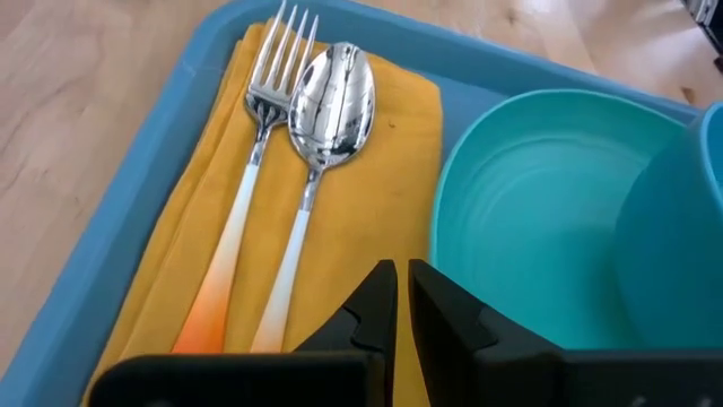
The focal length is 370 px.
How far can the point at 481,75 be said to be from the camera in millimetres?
239

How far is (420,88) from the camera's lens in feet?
0.676

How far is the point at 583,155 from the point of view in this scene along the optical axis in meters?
0.224

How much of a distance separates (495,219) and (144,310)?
0.157 m

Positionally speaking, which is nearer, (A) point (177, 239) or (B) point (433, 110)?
(A) point (177, 239)

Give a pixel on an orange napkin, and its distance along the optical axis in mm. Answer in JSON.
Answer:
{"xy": [373, 192], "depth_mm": 173}

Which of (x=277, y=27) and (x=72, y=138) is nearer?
(x=72, y=138)

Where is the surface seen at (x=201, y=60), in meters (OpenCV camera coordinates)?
(-0.077, -0.069, 0.172)

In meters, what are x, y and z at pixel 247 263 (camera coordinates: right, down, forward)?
(-0.045, 0.022, 0.142)

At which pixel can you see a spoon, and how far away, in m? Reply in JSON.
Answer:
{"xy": [324, 113], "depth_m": 0.170}

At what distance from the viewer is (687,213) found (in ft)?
0.398

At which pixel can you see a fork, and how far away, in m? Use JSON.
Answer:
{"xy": [251, 170], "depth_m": 0.156}

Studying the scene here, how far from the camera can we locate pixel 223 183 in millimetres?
152

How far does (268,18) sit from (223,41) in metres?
0.035

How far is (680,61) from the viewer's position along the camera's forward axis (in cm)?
34.5

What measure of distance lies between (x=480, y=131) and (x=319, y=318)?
117 mm

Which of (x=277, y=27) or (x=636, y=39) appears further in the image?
(x=636, y=39)

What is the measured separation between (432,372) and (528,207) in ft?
0.456

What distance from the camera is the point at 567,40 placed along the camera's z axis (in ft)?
1.019

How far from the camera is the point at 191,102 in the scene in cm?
16.2
